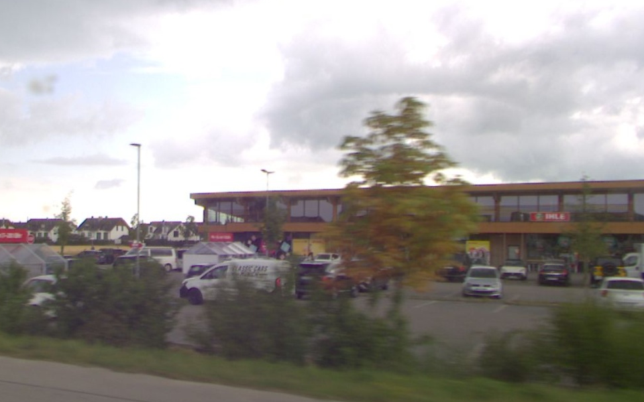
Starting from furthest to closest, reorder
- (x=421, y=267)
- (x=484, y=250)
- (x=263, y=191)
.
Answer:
(x=263, y=191), (x=484, y=250), (x=421, y=267)

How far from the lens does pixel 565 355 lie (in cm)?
1011

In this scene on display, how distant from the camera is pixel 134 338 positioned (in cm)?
1319

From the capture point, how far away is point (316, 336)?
39.2 feet

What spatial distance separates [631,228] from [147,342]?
180 ft

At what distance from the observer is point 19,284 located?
1592cm

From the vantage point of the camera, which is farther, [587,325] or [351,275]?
[351,275]

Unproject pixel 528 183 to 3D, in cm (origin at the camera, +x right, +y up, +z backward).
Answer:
(1959, 159, -6873)

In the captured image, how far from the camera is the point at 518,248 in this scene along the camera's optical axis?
64.3 m

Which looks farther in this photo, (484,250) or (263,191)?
(263,191)

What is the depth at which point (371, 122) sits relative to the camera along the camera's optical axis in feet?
41.9

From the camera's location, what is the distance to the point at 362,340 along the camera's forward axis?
11378mm

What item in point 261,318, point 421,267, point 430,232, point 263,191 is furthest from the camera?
point 263,191

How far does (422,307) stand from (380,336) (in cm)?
1677

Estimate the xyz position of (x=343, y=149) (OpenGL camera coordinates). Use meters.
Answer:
(0.37, 0.98, -13.31)

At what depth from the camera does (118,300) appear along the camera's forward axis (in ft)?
41.0

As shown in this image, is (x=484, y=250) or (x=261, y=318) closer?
(x=261, y=318)

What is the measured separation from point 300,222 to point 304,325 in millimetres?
58582

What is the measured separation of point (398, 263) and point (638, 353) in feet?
12.6

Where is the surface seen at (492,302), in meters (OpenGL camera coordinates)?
(7.46, -4.40, -31.31)

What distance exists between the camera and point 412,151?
42.3 feet

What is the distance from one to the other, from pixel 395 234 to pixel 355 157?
166cm

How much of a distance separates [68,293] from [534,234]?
185 feet
